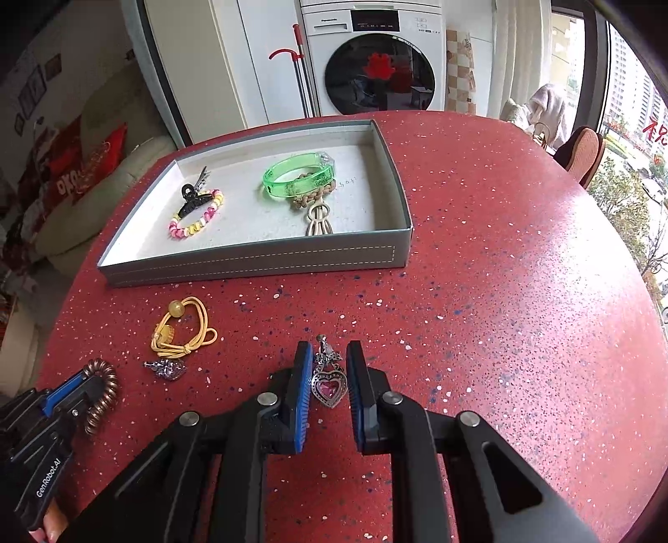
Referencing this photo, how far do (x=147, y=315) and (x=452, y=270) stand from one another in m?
0.252

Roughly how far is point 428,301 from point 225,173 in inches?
11.51

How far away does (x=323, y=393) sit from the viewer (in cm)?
12.2

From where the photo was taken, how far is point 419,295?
0.536 feet

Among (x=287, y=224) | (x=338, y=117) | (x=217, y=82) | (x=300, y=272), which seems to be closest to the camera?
(x=300, y=272)

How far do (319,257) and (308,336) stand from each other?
0.170 ft

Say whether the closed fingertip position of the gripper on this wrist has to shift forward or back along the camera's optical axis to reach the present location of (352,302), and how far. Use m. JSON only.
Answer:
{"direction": "forward", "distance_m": 0.038}

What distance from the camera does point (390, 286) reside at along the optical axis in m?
0.170

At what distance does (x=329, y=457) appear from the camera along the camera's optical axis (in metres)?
0.114

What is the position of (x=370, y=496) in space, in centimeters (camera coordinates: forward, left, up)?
(9.8, -2.3, -10.9)

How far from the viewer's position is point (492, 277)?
16.2cm

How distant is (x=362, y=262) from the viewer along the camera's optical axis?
0.567 ft

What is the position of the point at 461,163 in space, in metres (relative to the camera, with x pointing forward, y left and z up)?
(0.253, -0.163, 0.146)

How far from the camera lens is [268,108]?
3.379 feet

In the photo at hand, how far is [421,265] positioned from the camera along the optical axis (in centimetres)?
17.6

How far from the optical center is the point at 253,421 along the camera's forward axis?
0.213ft

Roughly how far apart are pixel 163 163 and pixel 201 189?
10.08 inches

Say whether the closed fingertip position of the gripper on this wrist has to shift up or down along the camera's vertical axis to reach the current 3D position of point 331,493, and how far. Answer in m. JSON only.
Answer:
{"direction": "down", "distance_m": 0.072}

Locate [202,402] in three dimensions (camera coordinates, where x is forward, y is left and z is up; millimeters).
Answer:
(138, 79, -75)

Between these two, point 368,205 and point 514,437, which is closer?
point 514,437

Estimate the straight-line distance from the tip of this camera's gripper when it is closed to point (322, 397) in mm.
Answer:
22

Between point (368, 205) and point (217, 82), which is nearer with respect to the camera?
point (368, 205)

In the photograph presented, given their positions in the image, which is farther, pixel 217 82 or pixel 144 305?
pixel 217 82

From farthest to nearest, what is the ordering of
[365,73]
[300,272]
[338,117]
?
[365,73]
[338,117]
[300,272]

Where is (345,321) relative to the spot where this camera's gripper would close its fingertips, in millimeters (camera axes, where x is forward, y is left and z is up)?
(31, -11, 14)

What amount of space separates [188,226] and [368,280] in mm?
186

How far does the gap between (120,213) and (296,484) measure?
46.9 centimetres
